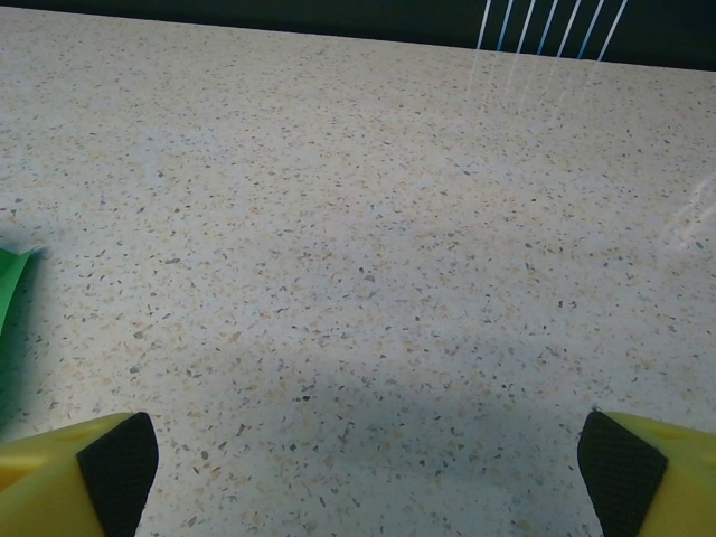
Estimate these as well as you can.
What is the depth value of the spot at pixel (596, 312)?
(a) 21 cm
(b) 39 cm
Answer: (a)
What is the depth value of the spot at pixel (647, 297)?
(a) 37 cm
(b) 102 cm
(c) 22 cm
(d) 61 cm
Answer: (c)
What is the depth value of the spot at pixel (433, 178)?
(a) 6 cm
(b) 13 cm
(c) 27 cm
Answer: (c)
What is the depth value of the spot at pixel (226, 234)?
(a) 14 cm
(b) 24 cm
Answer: (b)
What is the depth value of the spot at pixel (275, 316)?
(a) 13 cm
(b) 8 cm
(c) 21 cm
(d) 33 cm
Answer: (c)
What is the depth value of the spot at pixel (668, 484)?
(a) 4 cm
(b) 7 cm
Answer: (b)
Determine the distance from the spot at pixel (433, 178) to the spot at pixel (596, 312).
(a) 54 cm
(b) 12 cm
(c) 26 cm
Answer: (b)
